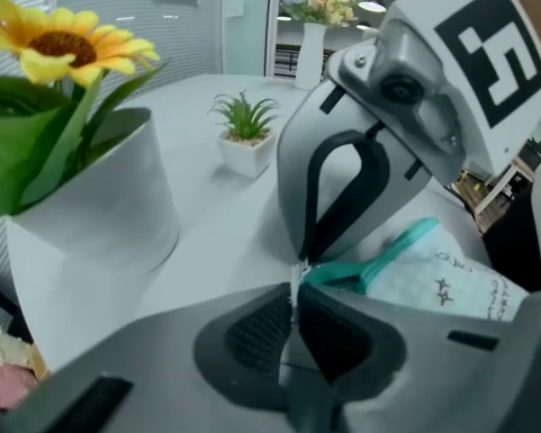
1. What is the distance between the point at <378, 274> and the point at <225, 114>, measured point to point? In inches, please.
7.6 inches
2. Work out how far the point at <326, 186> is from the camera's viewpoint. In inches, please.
7.2 inches
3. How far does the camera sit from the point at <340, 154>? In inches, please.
8.9 inches
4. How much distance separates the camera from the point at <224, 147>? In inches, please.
6.5 inches
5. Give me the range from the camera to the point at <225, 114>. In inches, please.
5.9 inches
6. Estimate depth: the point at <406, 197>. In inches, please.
3.9 inches
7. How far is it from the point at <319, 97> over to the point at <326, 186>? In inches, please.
4.3 inches
